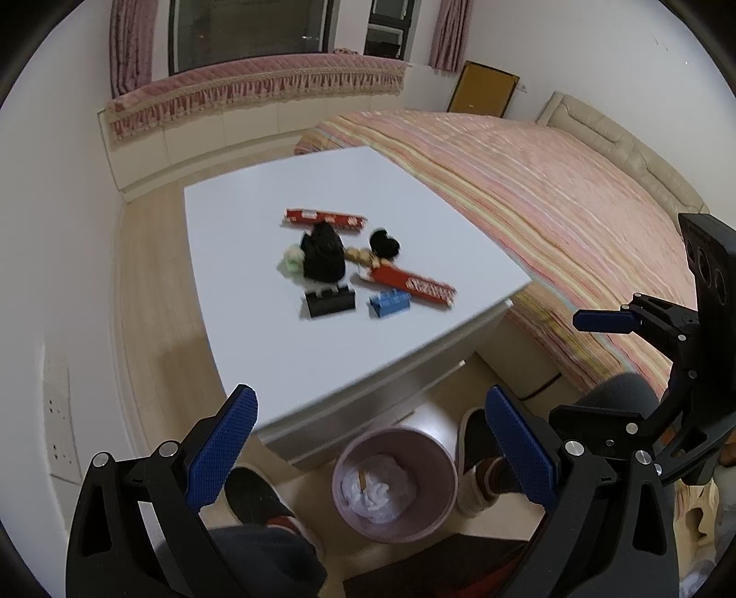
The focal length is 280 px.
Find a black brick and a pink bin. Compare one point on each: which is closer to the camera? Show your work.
Black brick: at (330, 301), depth: about 23.5 cm
Pink bin: at (396, 483), depth: about 54.7 cm
Comparison: 23.5 < 54.7
Closer to the camera: black brick
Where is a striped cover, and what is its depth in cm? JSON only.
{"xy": [552, 193], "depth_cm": 69.2}
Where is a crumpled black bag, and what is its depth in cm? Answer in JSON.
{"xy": [323, 254], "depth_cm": 24.4}
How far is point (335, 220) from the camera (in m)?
0.301
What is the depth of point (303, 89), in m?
1.266
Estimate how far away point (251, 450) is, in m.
0.570
